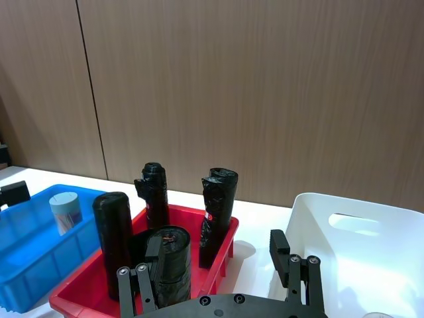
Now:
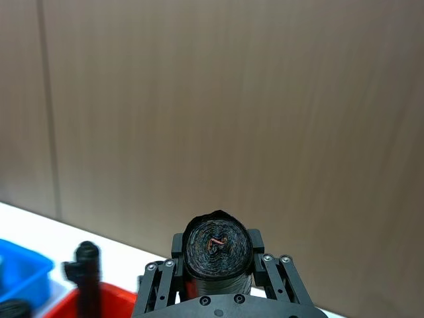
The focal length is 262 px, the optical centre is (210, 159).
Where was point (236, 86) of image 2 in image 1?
[258, 17]
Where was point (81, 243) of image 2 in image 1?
[146, 164]
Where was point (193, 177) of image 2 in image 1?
[228, 112]
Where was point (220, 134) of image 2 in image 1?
[248, 66]
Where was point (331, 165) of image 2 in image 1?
[354, 74]
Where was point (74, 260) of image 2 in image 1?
[142, 178]
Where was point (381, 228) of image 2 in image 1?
[407, 126]
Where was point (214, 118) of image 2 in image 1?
[241, 52]
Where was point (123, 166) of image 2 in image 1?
[162, 115]
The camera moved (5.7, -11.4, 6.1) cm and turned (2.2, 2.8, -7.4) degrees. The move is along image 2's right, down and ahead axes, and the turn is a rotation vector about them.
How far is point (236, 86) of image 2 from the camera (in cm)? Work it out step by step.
In image 1: (258, 17)
Lens distortion: small
Corrected for the turn = (258, 17) rotated by (-2.2, -2.8, 7.4) degrees = (261, 37)
Shift in y = 37 − 86 = -49 px
Pixels from centre = 37 − 159 = -122 px
Depth = (focal length × move down − pixels from centre × move ahead) ÷ shift = (262 × (-11.4) − (-122) × 6.1) ÷ (-49) = (-2986.8 − (-744.2)) ÷ (-49) = -2242.6 ÷ (-49) = 45.8 cm
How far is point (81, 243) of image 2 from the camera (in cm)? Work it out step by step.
In image 1: (146, 164)
Lens distortion: small
Corrected for the turn = (146, 164) rotated by (-2.2, -2.8, 7.4) degrees = (131, 165)
Shift in y = 165 − 243 = -78 px
Pixels from centre = 165 − 159 = 6 px
Depth = (focal length × move down − pixels from centre × move ahead) ÷ shift = (262 × (-11.4) − 6 × 6.1) ÷ (-78) = (-2986.8 − 36.6) ÷ (-78) = -3023.4 ÷ (-78) = 38.8 cm
